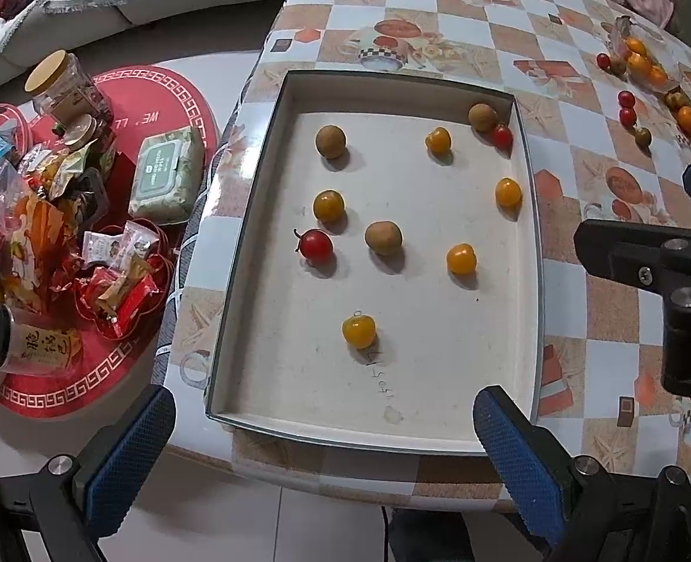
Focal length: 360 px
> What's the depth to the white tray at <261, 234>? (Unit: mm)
276 mm
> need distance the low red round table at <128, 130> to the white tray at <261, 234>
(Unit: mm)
527 mm
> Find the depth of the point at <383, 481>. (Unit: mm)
226 mm
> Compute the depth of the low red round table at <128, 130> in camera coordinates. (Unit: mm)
571 mm
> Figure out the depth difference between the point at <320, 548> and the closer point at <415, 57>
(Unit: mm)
373 mm
